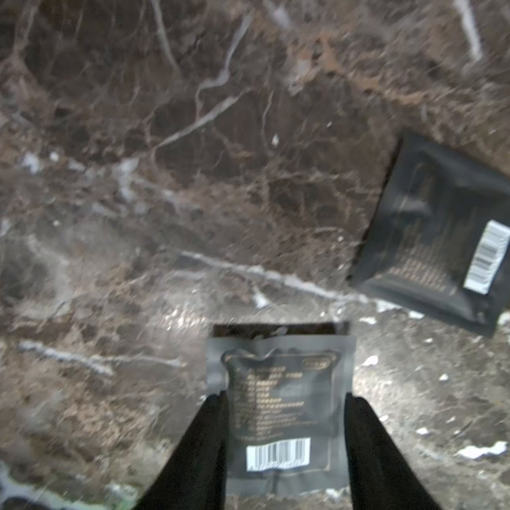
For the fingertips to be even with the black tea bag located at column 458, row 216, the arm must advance 76 millimeters.
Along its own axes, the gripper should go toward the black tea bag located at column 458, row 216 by 84 millimeters right and 35 millimeters up.
